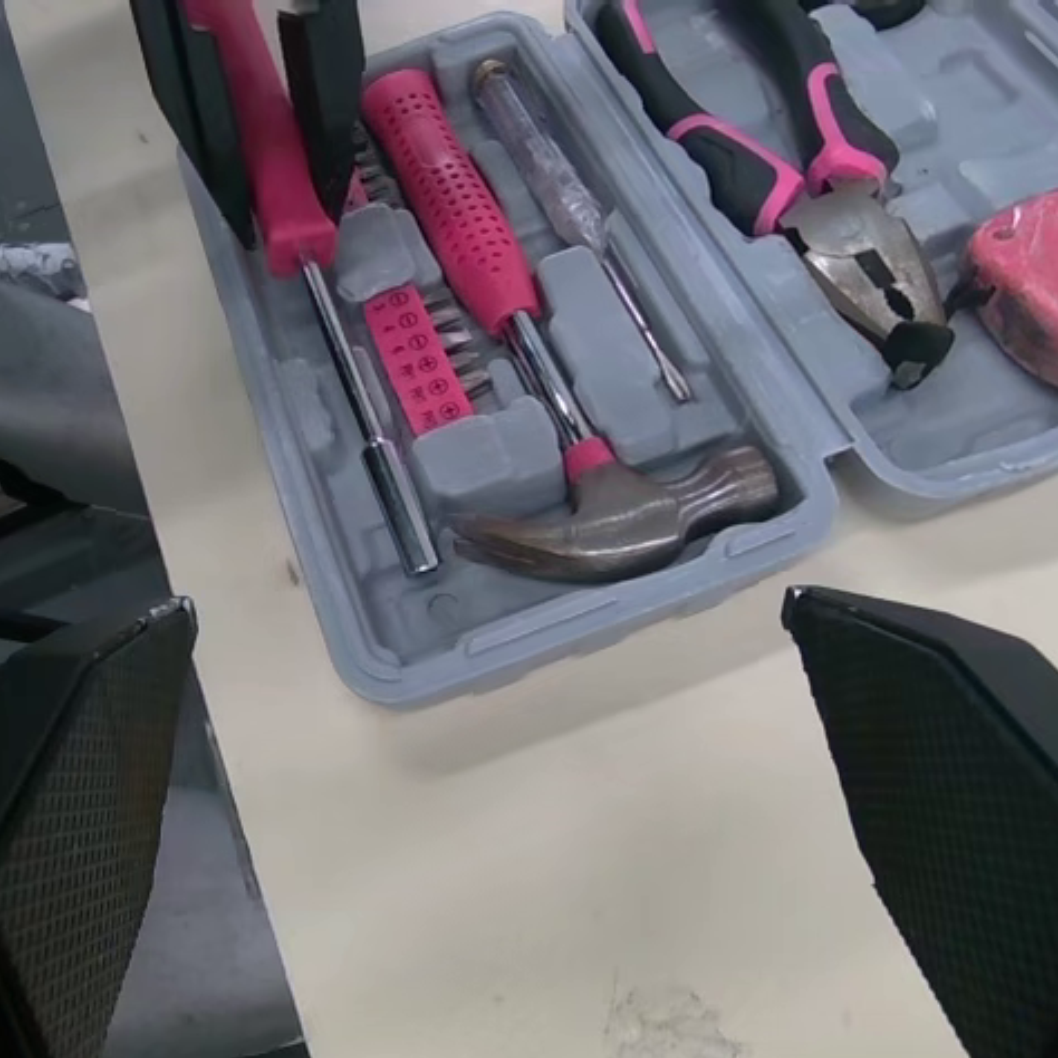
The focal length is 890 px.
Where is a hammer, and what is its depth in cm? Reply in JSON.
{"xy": [632, 523], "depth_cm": 20.0}
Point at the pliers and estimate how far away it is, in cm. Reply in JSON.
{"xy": [860, 251], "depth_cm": 22.2}
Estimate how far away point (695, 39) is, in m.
0.28
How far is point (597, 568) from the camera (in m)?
0.20
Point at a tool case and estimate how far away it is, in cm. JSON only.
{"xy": [994, 90], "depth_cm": 25.3}
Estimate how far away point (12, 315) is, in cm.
41.1
